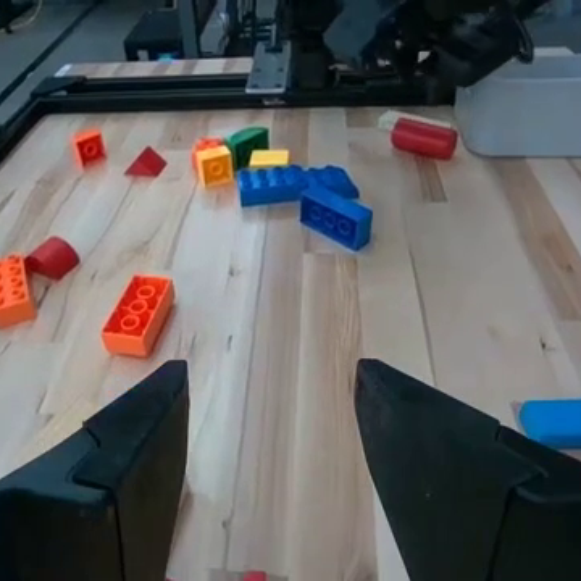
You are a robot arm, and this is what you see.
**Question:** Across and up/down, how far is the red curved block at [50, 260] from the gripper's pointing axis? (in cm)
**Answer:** It's 15.7 centimetres to the left and 6.8 centimetres down.

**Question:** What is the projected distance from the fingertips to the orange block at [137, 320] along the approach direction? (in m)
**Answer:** 0.245 metres.

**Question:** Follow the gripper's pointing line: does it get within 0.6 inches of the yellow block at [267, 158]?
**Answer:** No

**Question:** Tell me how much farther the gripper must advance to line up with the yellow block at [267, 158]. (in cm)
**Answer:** Looks like 44.8 centimetres.

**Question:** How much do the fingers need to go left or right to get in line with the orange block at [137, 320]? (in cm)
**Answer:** 7.1 centimetres to the left, roughly.

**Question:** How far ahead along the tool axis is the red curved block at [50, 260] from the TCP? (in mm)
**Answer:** About 328 millimetres, forward only.

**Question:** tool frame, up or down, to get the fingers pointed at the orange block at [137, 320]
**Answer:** For pointing at the orange block at [137, 320], the required vertical shift in gripper coordinates is down.

